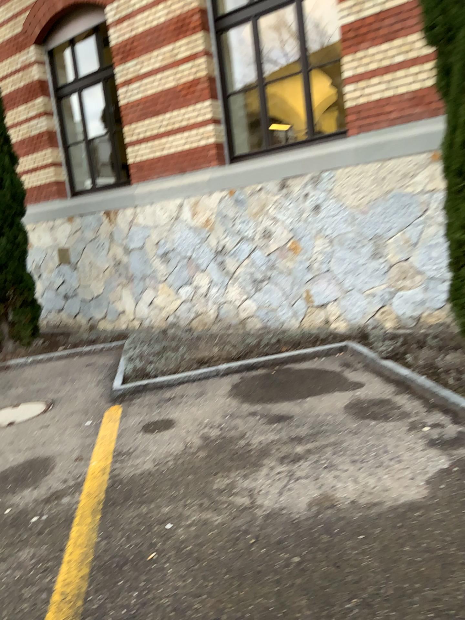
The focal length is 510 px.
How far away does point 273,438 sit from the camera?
3.30m

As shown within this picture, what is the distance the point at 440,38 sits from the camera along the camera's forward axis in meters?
3.17

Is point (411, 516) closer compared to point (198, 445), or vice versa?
point (411, 516)

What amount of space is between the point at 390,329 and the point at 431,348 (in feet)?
2.74

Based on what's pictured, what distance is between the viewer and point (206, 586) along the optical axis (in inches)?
78.6

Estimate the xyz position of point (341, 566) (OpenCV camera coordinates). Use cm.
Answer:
(43, 104, 201)

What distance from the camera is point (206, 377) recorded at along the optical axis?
4.78 metres

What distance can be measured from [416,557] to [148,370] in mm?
3325

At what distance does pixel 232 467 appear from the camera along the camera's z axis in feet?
9.80

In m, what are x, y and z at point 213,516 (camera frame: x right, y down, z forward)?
(-0.09, 1.05, 2.53)

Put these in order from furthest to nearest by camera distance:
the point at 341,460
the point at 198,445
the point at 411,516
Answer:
1. the point at 198,445
2. the point at 341,460
3. the point at 411,516

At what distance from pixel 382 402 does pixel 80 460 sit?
2124 millimetres

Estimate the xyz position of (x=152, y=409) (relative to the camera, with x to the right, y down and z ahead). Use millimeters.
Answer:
(-648, 872, 4211)

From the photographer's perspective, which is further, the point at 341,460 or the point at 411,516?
the point at 341,460

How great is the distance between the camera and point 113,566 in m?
2.24

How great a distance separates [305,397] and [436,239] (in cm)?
198

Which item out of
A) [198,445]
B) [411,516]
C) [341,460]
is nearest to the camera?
[411,516]

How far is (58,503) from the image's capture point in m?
2.91

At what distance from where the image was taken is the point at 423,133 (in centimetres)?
491

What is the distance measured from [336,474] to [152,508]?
98 cm

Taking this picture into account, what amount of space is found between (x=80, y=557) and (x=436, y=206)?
158 inches

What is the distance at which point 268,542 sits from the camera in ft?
7.37
